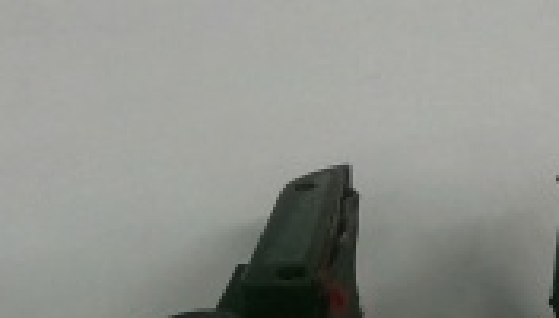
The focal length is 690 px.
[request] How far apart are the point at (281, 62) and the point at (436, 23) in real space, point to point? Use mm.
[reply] roughly 36 millimeters
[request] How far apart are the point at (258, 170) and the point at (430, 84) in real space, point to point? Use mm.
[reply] roughly 40 millimeters
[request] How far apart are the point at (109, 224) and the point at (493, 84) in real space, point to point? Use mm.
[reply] roughly 80 millimeters
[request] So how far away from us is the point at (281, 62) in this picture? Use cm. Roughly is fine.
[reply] roughly 15 centimeters
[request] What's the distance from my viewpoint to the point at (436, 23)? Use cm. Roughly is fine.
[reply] roughly 15 centimeters
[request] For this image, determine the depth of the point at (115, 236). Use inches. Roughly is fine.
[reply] roughly 5 inches
